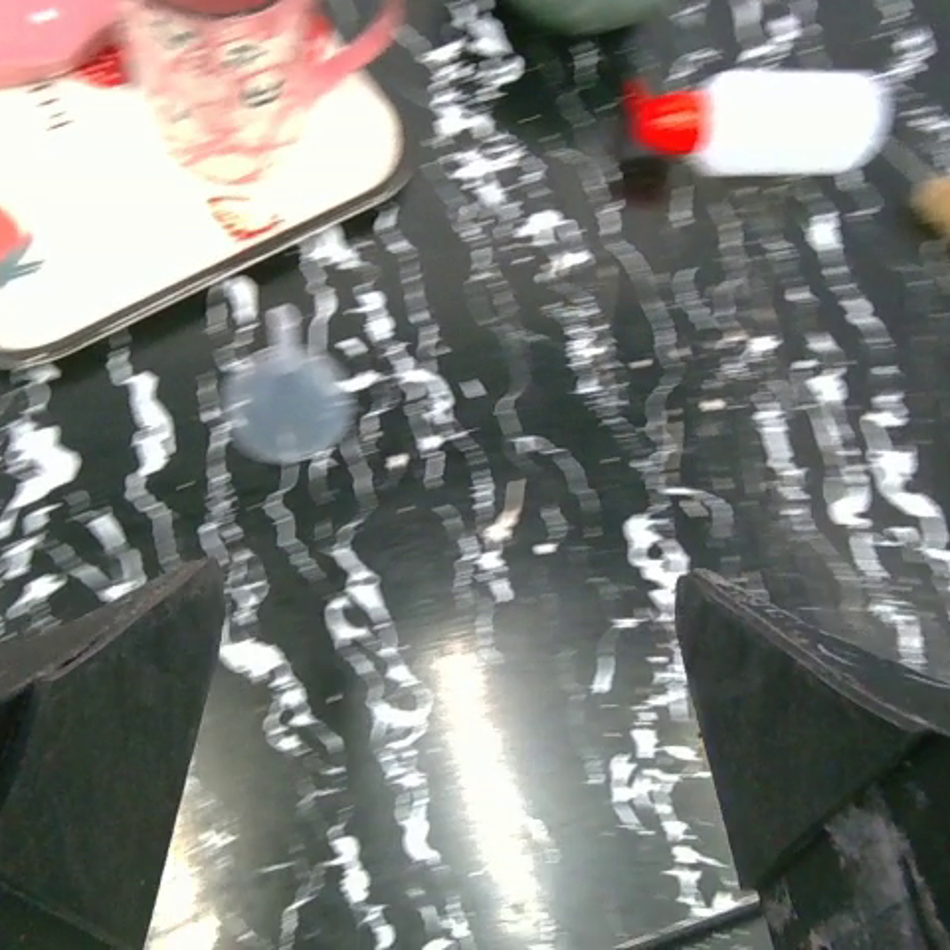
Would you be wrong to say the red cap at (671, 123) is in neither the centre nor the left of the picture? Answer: No.
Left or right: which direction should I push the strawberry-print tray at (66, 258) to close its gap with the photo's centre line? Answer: Right.
